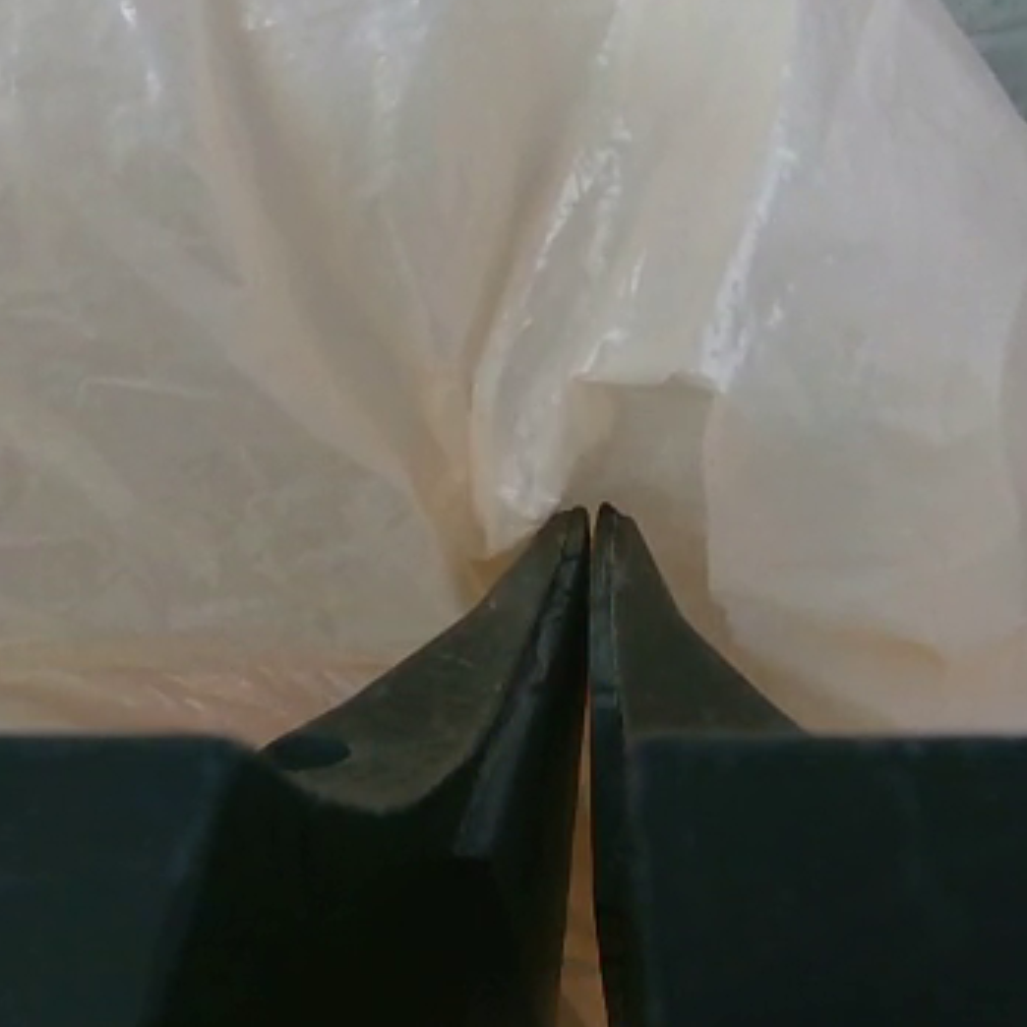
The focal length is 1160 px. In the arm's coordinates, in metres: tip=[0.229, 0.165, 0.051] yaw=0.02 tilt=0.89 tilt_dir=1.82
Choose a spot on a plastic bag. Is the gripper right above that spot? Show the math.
Plastic bag: pixel (243, 169)
Spot straight below the gripper: (667, 513)
Offset right in the picture ~ -0.075 m
Offset up in the picture ~ 0.059 m
Picture right, in the arm's axes = (cos(yaw), sin(yaw)) = (cos(0.02), sin(0.02)) = (1.000, 0.020)
Picture up, in the arm's axes = (-sin(yaw), cos(yaw)) = (-0.020, 1.000)
Move = offset right * picture right + offset up * picture up = -0.075 * (1.000, 0.020) + 0.059 * (-0.020, 1.000) = (-0.076, 0.057) m
New position = tip + move = (0.229, 0.165) + (-0.076, 0.057) = (0.153, 0.222) m
Distance to move = sqrt((-0.076)**2 + 0.057**2) = 0.095 m
Lined up (within 0.02 m)? 0.095 >= 0.02, so no
